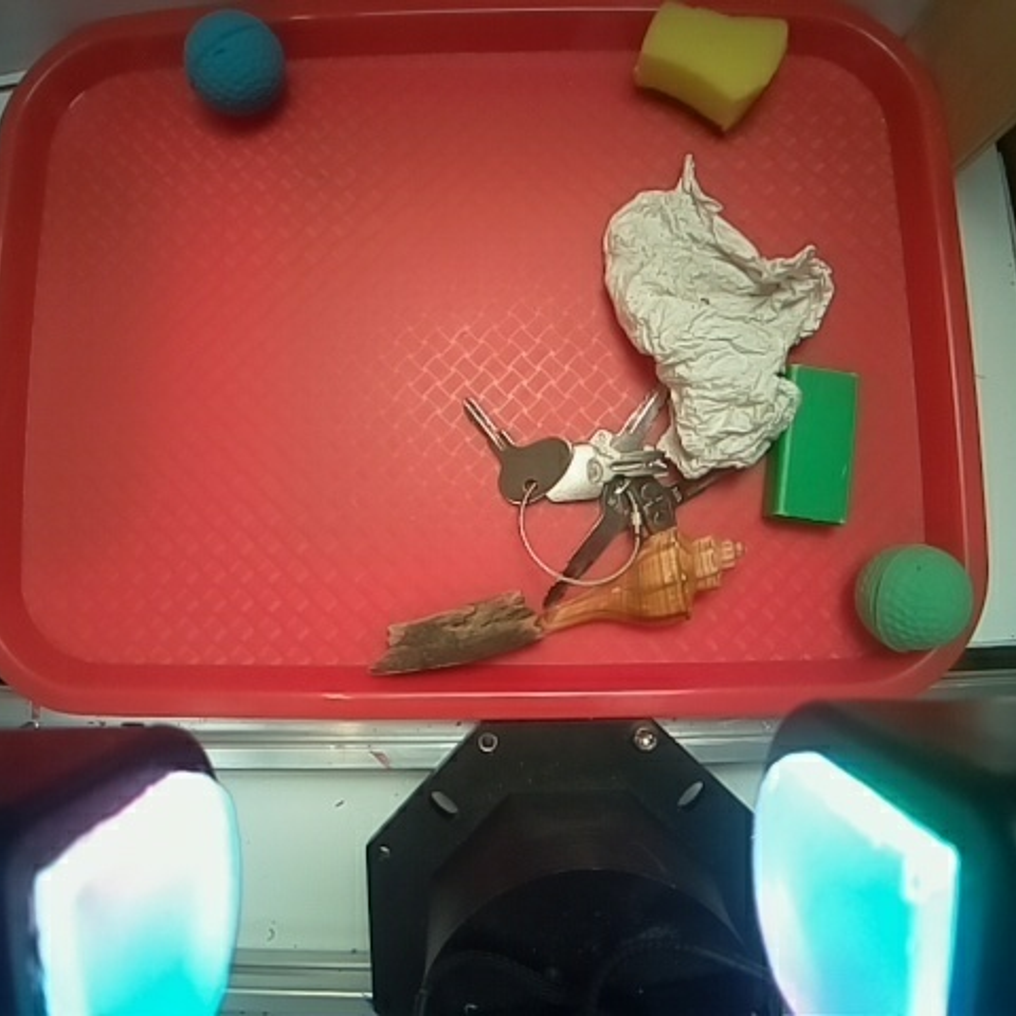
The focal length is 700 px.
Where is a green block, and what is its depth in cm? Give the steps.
Location: (813, 443)
Endpoints: (805, 521), (822, 370)
Apparent size = √((822 − 805)² + (521 − 370)²) = 152 px
Physical size ≈ 6.5 cm
Distance from the camera = focal length × physical size / apparent size = 700 × 6.5 / 152 = 29.9 cm
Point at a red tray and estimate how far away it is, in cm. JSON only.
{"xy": [255, 657], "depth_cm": 30.1}
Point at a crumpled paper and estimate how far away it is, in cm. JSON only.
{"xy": [716, 339], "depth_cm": 28.6}
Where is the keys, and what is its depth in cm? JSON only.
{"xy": [555, 470], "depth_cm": 30.1}
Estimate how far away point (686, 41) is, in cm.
29.7
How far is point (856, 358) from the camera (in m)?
0.30
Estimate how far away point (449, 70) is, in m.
0.32
